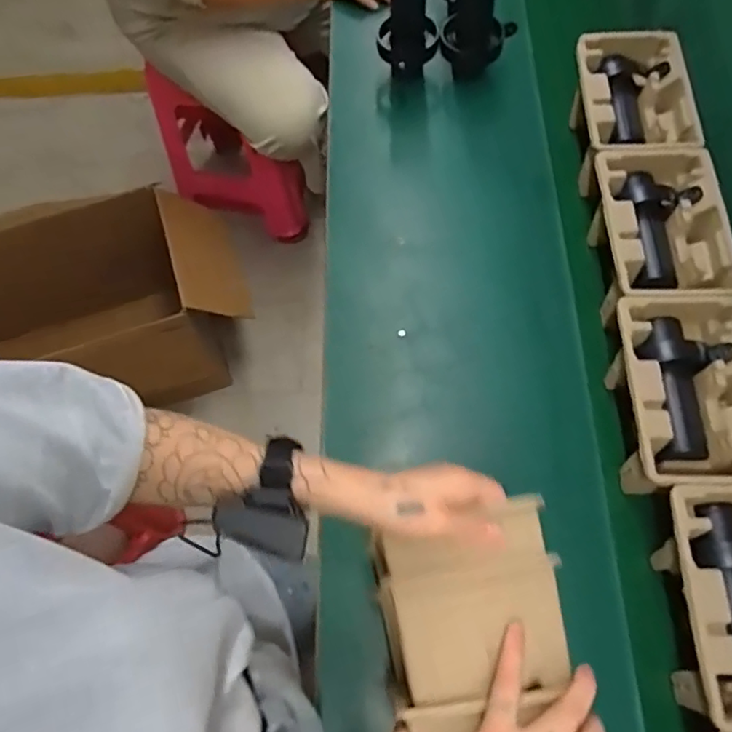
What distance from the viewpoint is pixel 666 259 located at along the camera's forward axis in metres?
0.777

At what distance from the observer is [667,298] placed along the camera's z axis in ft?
2.245

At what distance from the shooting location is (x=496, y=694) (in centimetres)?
39.1

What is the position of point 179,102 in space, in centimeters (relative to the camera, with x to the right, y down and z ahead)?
(-45.2, -63.3, 143.7)

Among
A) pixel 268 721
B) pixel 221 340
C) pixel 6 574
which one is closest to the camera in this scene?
pixel 6 574

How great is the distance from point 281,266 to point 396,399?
0.992m

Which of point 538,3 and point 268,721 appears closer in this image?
point 268,721

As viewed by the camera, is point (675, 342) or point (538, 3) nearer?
point (675, 342)

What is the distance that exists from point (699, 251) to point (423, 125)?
19.12 inches

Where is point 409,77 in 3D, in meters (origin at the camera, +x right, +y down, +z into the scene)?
(0.072, -0.479, 1.000)

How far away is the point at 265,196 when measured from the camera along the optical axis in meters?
1.688

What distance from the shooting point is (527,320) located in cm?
89.8

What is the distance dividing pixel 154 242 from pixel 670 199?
3.665ft

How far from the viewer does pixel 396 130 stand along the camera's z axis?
1.002 metres

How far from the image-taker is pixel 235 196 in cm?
168.4

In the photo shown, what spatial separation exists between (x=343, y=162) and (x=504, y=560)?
75.5 centimetres

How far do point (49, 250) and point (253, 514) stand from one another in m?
1.225

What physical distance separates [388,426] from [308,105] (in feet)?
2.471

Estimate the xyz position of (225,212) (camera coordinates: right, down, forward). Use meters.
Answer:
(-0.409, -0.442, 1.709)

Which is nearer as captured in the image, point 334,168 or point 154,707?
point 154,707

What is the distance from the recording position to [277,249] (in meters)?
1.729

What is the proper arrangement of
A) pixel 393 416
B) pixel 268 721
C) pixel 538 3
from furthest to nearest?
pixel 538 3 → pixel 393 416 → pixel 268 721

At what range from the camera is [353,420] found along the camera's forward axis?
2.646ft
